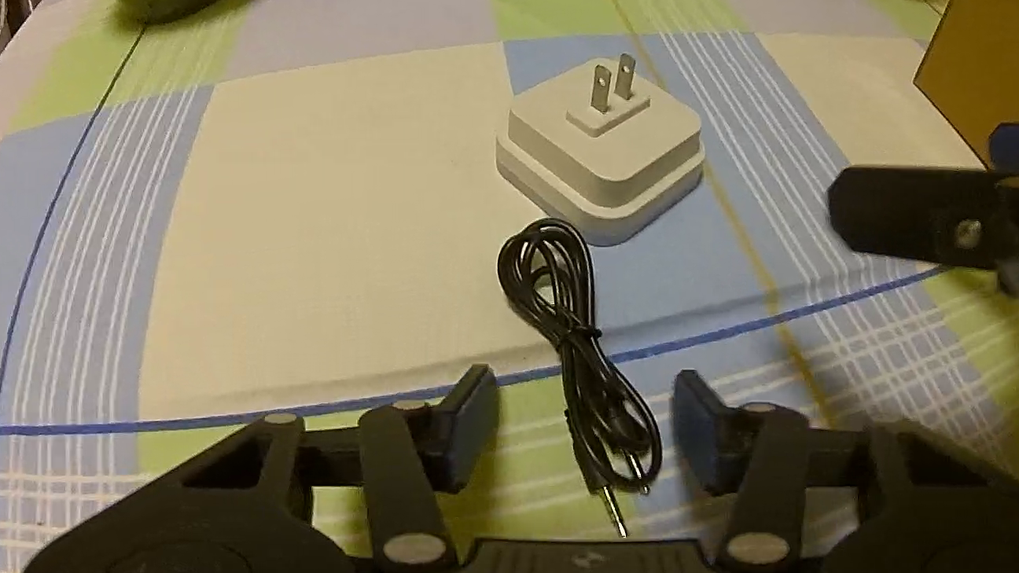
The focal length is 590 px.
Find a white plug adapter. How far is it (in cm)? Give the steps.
Pixel: (605, 152)
Edges: (534, 87), (670, 206)
Size in the image = sqrt((670 - 534)^2 + (206 - 87)^2) = 181 px
Physical size ≈ 6.4 cm
Depth = focal length * physical size / size in the image = 590 * 6.4 / 181 = 20.9 cm
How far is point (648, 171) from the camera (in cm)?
19.3
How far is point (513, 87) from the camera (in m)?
0.25
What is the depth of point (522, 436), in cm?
15.5
